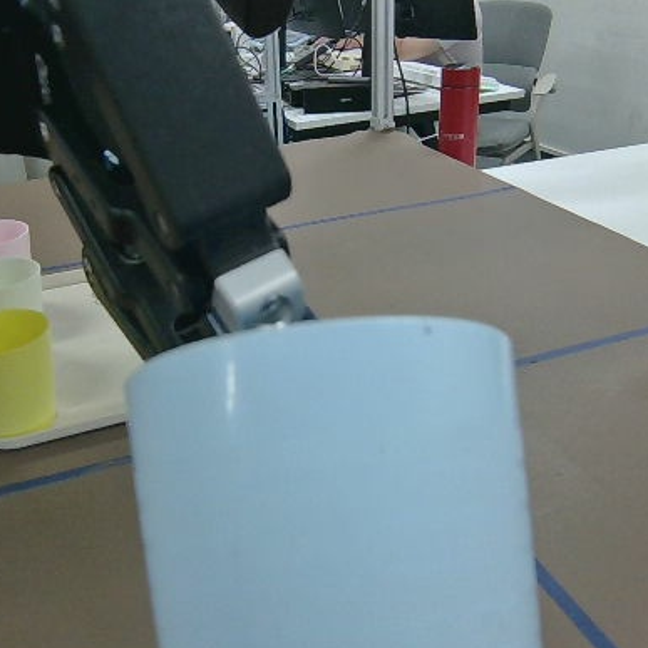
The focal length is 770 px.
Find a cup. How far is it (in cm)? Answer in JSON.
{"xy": [334, 498], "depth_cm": 11.8}
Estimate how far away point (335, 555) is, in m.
0.118
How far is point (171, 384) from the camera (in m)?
0.129
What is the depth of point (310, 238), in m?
0.948
